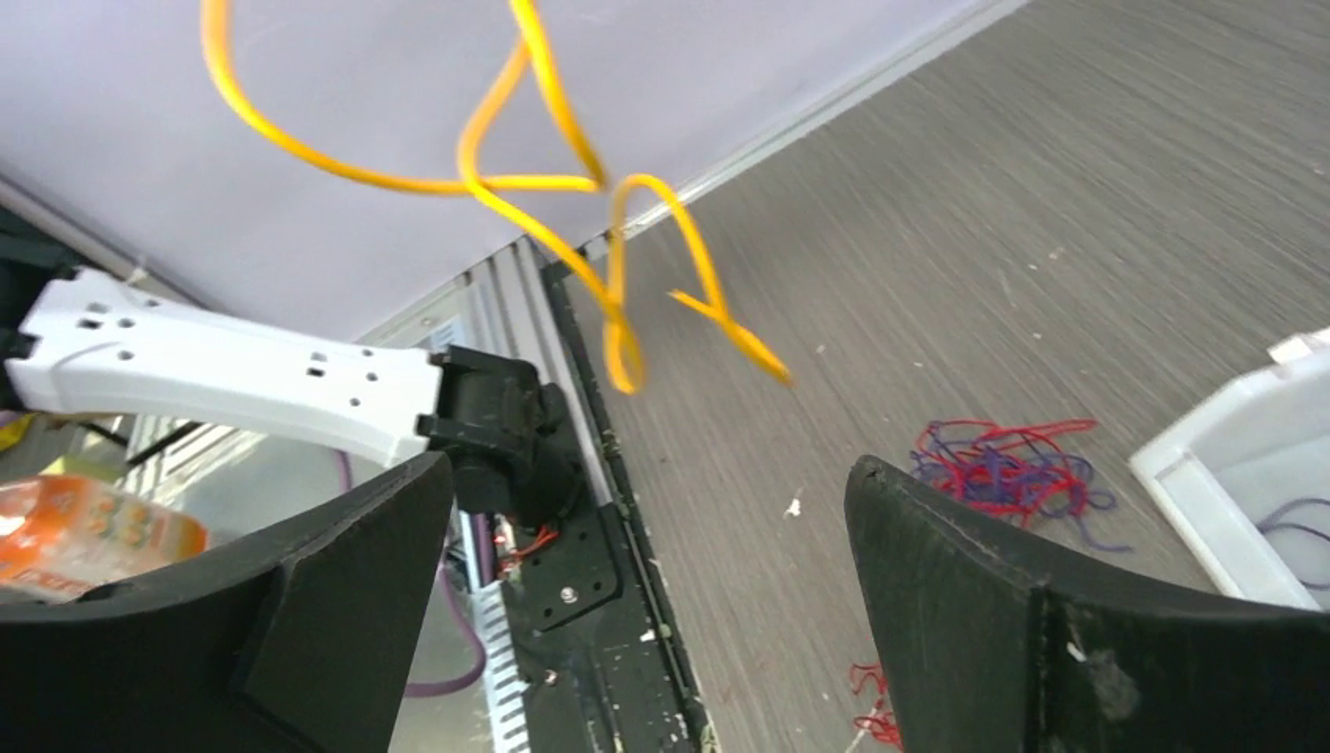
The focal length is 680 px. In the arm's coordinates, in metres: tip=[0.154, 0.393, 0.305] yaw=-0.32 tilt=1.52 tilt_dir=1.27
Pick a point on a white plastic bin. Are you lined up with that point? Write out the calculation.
White plastic bin: at (1235, 461)
Spot straight below the gripper: (864, 715)
Error right in the image ≈ 0.209 m
Error up in the image ≈ 0.098 m
Image right, in the arm's axes = (cos(yaw), sin(yaw)) = (cos(-0.32), sin(-0.32)) = (0.949, -0.315)
Image up, in the arm's axes = (-sin(yaw), cos(yaw)) = (0.315, 0.949)
Move = error right * image right + error up * image up = 0.209 * (0.949, -0.315) + 0.098 * (0.315, 0.949) = (0.229, 0.027) m
Target = tip + move = (0.154, 0.393) + (0.229, 0.027) = (0.383, 0.420) m
Distance to move = sqrt(0.229^2 + 0.027^2) = 0.231 m
Lined up (within 0.02 m)? 0.231 >= 0.02, so no
